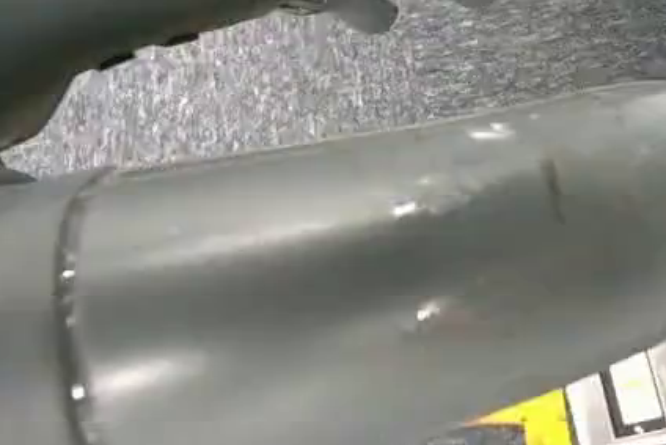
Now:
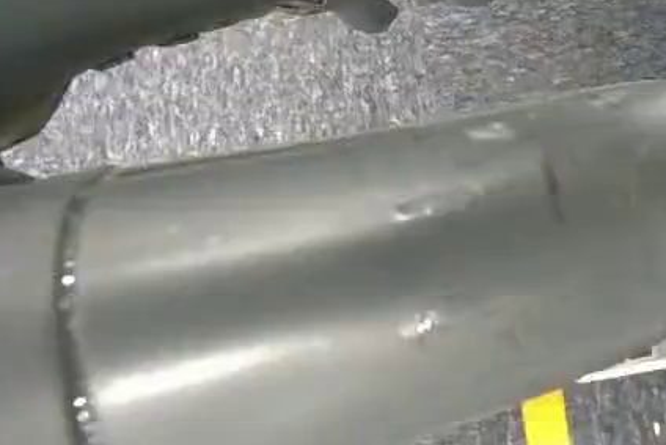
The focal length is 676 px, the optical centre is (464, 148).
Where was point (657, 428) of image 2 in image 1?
out of view
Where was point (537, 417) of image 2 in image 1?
out of view
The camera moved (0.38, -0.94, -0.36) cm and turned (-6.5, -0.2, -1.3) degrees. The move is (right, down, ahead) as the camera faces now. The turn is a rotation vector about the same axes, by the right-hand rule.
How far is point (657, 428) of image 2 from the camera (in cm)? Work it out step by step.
Same point in image 1: out of view, so can't triangulate
Estimated depth ≈ 65.4 cm
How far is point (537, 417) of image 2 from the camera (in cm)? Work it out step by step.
Same point in image 1: out of view, so can't triangulate
Estimated depth ≈ 67.5 cm
